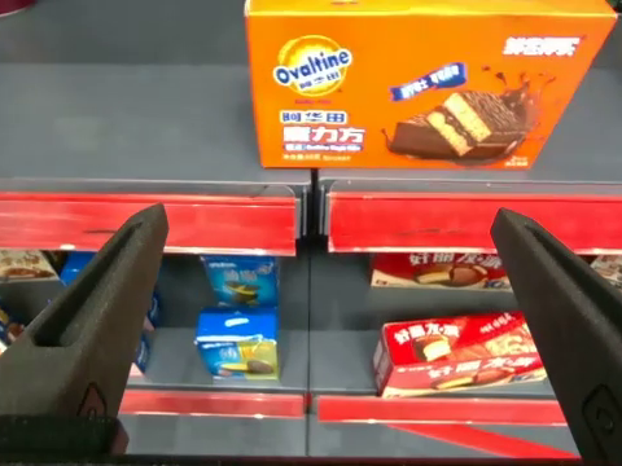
shallower of the dark blue cracker box seen at x=236, y=330 and the orange box seen at x=403, y=83: The orange box
width (the dark blue cracker box seen at x=236, y=330): 10.0 centimeters
real distance the red wafer box seen at x=452, y=354 to the dark blue cracker box seen at x=236, y=330: 27.0 centimeters
the red wafer box seen at x=452, y=354 depth (from camera): 52.5 centimeters
